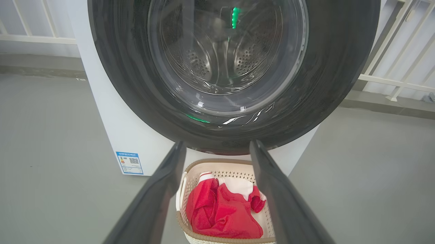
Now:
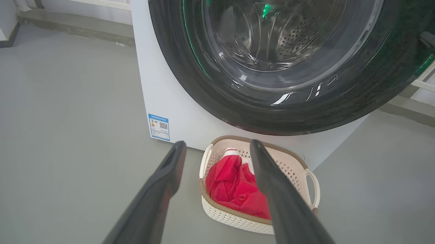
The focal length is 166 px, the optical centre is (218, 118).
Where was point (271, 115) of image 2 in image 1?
[238, 135]
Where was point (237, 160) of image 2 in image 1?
[213, 182]
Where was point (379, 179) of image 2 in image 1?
[348, 171]
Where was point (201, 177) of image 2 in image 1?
[178, 209]
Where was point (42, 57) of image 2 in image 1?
out of view
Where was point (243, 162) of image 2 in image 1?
[220, 183]
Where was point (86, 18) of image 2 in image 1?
[41, 57]
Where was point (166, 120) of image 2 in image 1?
[136, 154]
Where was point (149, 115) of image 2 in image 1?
[117, 153]
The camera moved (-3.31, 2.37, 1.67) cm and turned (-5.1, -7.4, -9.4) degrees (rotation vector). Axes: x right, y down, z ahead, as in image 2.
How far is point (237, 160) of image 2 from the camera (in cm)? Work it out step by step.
Match in image 1: (213, 182)
Lens distortion: small
With the camera's turn undone = (213, 182) rotated by (5.1, 7.4, 9.4) degrees = (225, 166)
Disparity in x = 225 - 237 = -12 px
Pixels from centre = 225 - 218 = 7 px
Depth = (focal length × move right - pixels from centre × move ahead) / disparity = (166 × (-3.31) - 7 × 1.67) / (-12) = (-549.46 - 11.69) / (-12) = -561.15 / (-12) = 46.8 cm
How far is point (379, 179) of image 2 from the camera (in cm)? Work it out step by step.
Match in image 1: (348, 171)
Lens distortion: too large to triangulate
Depth by eye ≈ 64.5 cm
